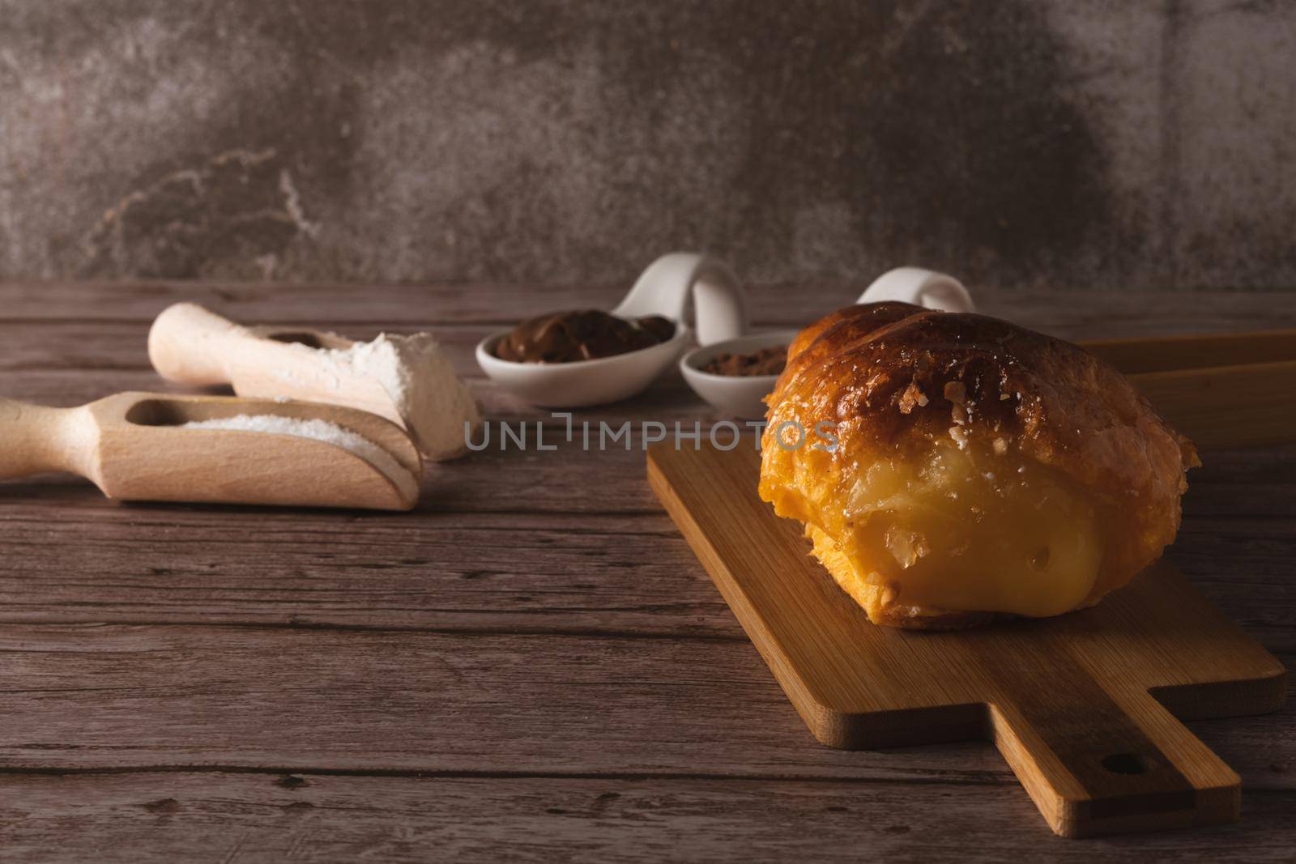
The cream-filled pastry at (965, 466) lies at roughly 44.5cm from the camera.
The small white bowl at (641, 364) lies at roughly 68.1cm from the camera.
The camera is separated from the wooden cutting board by 43.7cm.
In reality, the cream-filled pastry at (965, 466) is 9.6cm wide.
